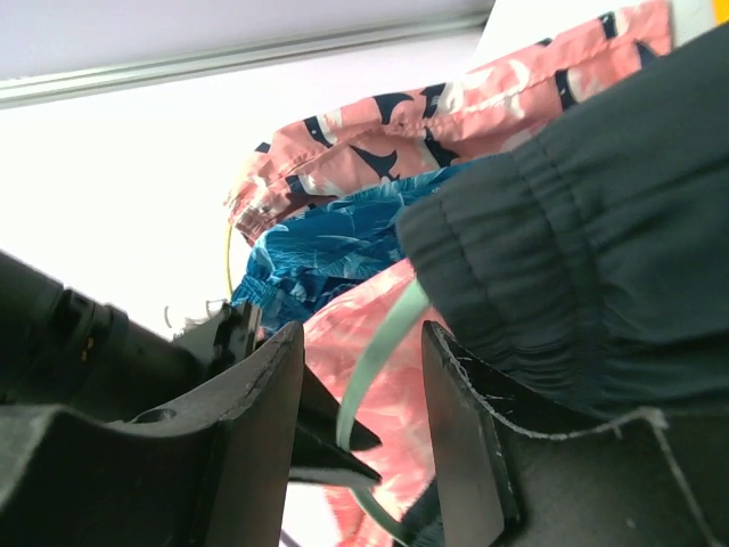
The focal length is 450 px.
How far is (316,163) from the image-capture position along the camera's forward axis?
1.407ft

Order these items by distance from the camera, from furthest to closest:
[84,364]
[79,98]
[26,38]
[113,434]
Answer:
[79,98] > [26,38] > [84,364] > [113,434]

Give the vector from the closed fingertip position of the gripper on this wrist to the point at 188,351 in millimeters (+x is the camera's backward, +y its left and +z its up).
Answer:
(-39, 75, -14)

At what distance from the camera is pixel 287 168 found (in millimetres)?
427

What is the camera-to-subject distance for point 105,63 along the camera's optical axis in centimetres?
75.2

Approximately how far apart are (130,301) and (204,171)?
247 mm

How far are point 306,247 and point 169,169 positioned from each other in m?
0.476

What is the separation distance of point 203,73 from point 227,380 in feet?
2.737

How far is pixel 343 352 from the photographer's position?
1.277 ft

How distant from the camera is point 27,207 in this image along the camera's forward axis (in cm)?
72.6

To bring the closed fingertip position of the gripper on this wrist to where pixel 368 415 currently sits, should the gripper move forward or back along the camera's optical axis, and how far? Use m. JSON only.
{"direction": "forward", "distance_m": 0.235}

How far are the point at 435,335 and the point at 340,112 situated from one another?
1.202 ft

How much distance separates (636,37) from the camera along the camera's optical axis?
1.346ft

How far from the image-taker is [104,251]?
72.3 centimetres

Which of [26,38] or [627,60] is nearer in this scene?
[627,60]

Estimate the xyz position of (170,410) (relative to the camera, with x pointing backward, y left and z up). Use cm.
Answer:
(-7.6, 3.4, -2.3)

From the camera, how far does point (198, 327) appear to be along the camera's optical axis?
8.05 inches

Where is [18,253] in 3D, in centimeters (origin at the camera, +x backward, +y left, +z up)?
(-71.3, 56.6, 3.8)

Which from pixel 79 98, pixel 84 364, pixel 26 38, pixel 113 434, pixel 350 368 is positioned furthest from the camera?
pixel 79 98

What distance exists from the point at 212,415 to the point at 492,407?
0.047 meters

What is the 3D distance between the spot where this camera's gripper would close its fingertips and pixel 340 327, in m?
0.234

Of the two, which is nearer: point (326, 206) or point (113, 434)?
point (113, 434)

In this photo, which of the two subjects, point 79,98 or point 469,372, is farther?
point 79,98

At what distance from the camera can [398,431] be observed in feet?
1.262

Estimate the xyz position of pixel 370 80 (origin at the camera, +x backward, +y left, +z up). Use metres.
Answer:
(-0.809, -0.004, 0.359)

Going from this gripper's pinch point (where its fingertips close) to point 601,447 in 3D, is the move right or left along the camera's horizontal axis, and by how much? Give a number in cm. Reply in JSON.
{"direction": "right", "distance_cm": 2.3}

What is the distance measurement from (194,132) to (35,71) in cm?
27.1
